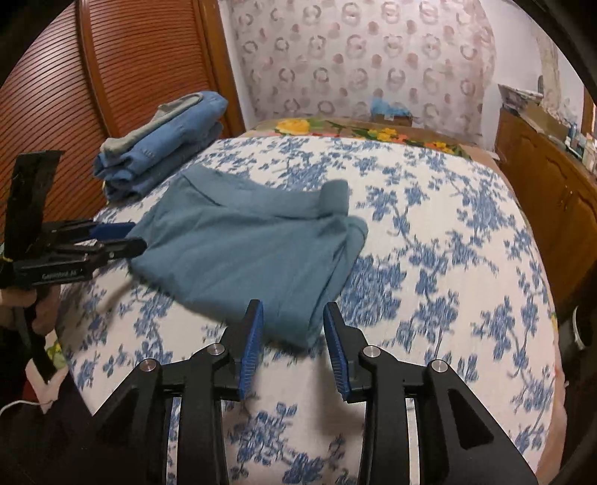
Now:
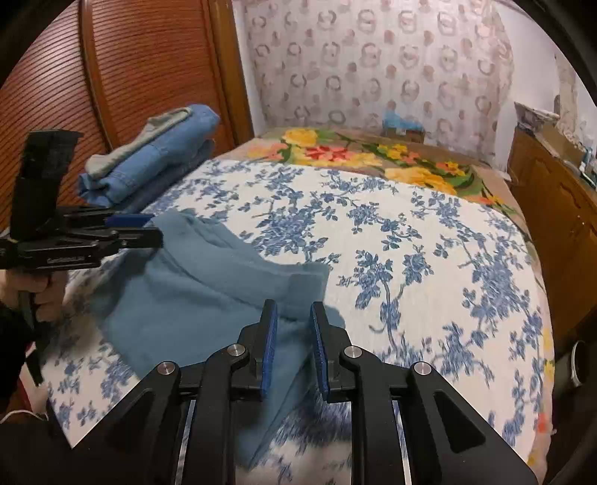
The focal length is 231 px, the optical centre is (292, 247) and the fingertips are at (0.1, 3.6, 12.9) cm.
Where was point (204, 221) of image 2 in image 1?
[231, 175]
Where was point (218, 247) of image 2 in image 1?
[250, 190]
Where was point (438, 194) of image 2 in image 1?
[426, 150]
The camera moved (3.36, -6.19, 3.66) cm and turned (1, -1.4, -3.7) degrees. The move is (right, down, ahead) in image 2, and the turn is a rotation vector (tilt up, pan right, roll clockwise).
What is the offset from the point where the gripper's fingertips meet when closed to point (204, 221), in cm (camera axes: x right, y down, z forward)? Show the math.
Same point in image 1: (231, 175)
Lens distortion: small
Without the rotation = (231, 175) rotated by (-1, 1.4, 3.7) degrees = (242, 176)
Shift in y = 176 - 221 = -45 px
Pixels from centre = 176 - 247 = -71 px
Depth = (focal length · move down - pixels from centre · move ahead) / shift = (231 · (-6.19) - (-71) · 3.66) / (-45) = (-1429.89 - (-259.86)) / (-45) = -1170.03 / (-45) = 26.0 cm
Right of the camera ≈ -10.5 cm
Down from the camera ≈ -3.1 cm
Offset = (right, down, depth) - fingertips = (-10.5, -3.1, 26.0) - (0.1, 3.6, 12.9) = (-10.6, -6.7, 13.1) cm
Would the fingertips close on that exact spot? no
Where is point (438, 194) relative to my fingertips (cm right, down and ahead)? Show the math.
Same point in image 1: (426, 150)
Lens distortion: too large to triangulate
Depth by eye ≈ 25.3 cm
Right of the camera ≈ 19.2 cm
Down from the camera ≈ -7.0 cm
Offset = (right, down, depth) - fingertips = (19.2, -7.0, 25.3) - (0.1, 3.6, 12.9) = (19.1, -10.6, 12.4) cm
Would the fingertips close on that exact spot? no
